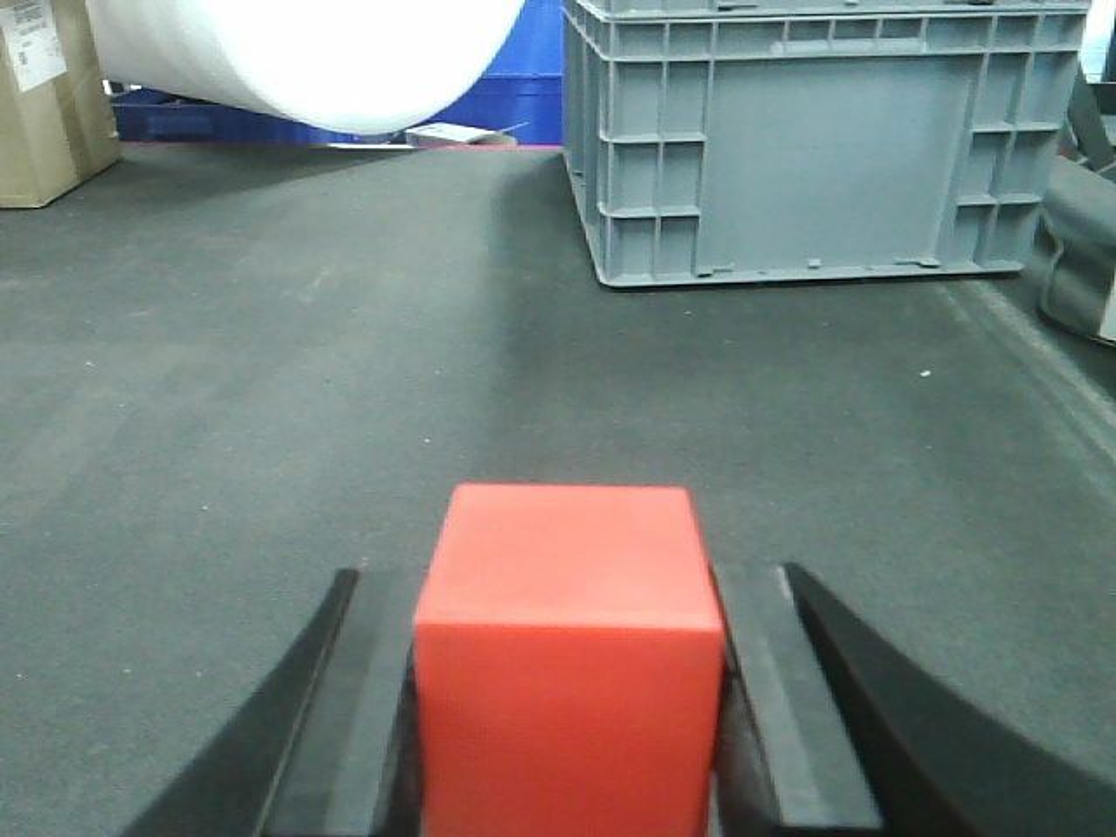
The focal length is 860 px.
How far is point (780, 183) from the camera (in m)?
0.751
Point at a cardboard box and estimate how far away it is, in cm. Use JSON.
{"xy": [60, 140], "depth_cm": 108.9}
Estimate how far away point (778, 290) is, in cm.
78.4
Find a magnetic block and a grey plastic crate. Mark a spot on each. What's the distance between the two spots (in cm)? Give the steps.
Magnetic block: pixel (571, 628), depth ≈ 9.1 cm
Grey plastic crate: pixel (745, 149), depth ≈ 73.5 cm
Gap in the image plane ≈ 27.9 cm
Depth gap = 73.5 − 9.1 = 64.4 cm
Distance = √(gap in the image plane² + depth gap²) = √(27.9² + 64.4²) = 70.2 cm
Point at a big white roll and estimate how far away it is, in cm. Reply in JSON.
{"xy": [339, 65], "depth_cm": 113.0}
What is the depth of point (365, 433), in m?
0.579
